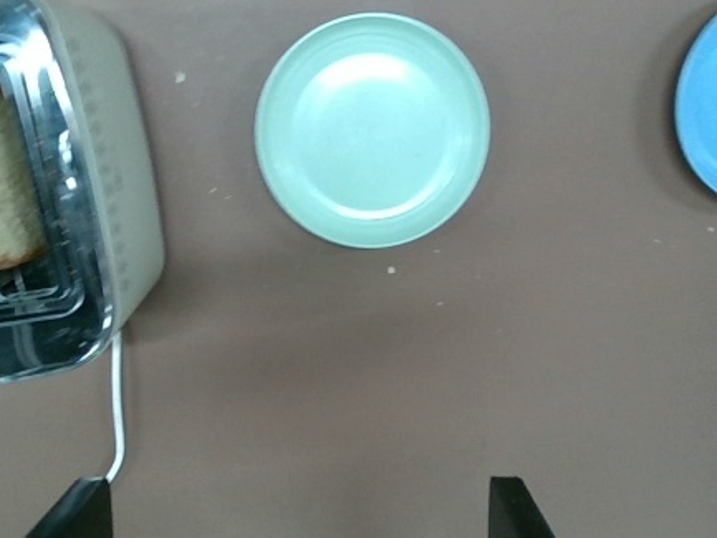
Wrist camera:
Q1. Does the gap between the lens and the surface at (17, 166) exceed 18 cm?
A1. Yes

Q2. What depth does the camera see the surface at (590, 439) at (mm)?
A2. 668 mm or so.

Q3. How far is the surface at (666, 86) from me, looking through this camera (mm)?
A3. It's 583 mm away.

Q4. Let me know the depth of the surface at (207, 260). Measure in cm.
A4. That's 58.2 cm.

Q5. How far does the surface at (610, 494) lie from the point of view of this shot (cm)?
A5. It's about 68.7 cm away.

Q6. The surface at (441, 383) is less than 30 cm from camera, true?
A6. No

